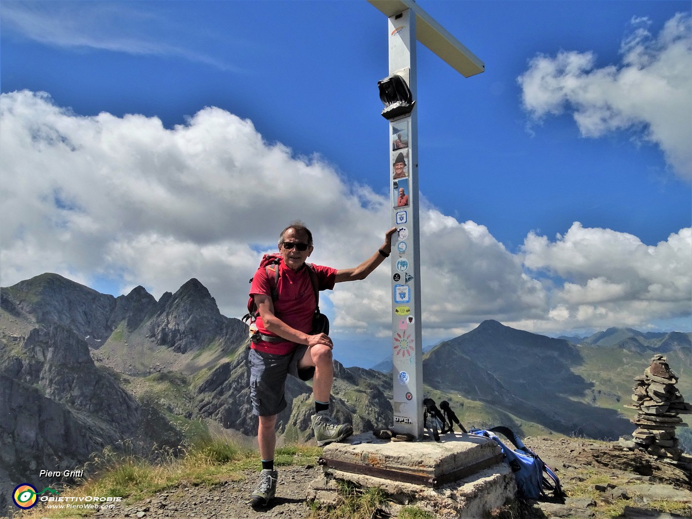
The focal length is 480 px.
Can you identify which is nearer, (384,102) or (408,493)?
(408,493)

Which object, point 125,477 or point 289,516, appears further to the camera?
point 125,477

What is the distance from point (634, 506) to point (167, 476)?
7.19 m

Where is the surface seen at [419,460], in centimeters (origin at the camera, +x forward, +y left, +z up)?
(516, -80, -219)

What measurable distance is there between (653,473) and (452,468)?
435 inches

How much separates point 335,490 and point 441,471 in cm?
132

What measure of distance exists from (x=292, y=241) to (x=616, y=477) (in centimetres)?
859

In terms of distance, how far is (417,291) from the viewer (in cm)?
621

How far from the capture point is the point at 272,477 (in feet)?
20.3

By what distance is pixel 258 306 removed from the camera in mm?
5879

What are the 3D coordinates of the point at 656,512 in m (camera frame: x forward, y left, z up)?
(6.54, -4.27, -3.49)

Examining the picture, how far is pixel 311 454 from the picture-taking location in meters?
9.46

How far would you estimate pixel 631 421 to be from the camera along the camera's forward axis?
15039 millimetres

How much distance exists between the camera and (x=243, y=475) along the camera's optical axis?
774cm

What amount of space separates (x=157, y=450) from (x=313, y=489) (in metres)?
5.43

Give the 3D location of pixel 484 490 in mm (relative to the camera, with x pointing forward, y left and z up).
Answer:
(5402, -1571, -2627)

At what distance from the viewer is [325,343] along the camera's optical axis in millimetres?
5594

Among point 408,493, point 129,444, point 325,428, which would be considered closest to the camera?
point 408,493

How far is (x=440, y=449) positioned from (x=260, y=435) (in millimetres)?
2340

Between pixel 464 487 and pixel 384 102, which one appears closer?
pixel 464 487

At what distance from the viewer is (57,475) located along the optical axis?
27.7 ft

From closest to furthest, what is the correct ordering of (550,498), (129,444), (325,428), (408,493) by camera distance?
1. (408,493)
2. (325,428)
3. (550,498)
4. (129,444)

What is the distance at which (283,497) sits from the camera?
6.38m
